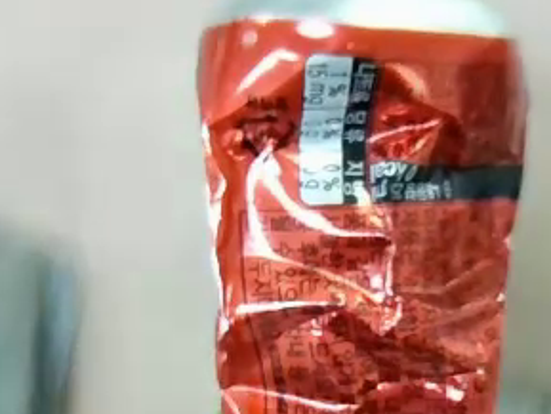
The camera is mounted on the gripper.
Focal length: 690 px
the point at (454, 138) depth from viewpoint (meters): 0.094
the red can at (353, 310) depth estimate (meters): 0.096
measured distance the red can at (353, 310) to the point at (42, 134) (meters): 0.292
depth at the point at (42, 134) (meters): 0.350
